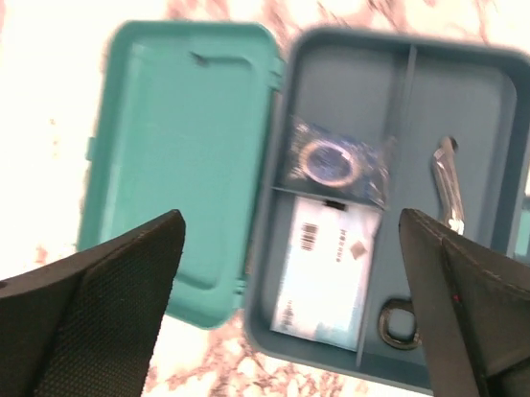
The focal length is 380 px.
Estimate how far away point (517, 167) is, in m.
0.230
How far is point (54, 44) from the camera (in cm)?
40.8
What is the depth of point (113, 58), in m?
0.310
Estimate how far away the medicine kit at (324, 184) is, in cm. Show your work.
True size ≈ 21.7 cm
Edge pixels: (300, 361), (346, 28)
Apparent size = sqrt((346 - 300)^2 + (361 - 28)^2) = 336 px
Distance from the camera = focal length * true size / apparent size = 380 * 21.7 / 336 = 24.5 cm
